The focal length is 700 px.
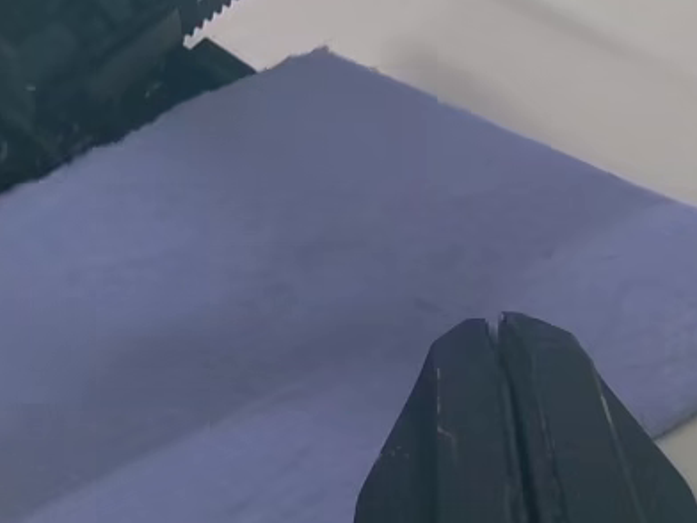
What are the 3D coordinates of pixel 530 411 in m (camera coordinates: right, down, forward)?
(0.018, 0.015, 0.067)

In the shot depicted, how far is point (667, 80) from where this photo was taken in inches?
5.63

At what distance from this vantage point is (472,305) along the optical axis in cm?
10.4

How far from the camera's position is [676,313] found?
0.097 metres

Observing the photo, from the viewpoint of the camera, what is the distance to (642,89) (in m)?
0.142

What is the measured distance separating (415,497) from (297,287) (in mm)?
53

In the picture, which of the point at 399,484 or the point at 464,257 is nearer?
the point at 399,484

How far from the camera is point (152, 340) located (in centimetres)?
11.3

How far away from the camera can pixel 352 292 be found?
0.361ft

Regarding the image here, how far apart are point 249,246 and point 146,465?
3.7cm

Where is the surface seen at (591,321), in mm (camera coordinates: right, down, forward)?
(36, 9, 100)

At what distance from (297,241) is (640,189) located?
0.059 metres

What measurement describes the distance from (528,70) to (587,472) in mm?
118

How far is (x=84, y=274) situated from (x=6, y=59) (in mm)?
34

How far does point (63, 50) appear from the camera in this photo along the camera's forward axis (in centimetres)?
11.0

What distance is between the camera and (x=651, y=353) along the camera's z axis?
0.314 ft

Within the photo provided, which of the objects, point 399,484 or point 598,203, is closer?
point 399,484

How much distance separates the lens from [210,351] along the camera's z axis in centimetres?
11.0

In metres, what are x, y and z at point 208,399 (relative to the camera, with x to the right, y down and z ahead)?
(-0.020, 0.020, 0.107)

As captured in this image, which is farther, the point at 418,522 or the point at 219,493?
the point at 219,493

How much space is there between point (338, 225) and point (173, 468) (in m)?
0.045
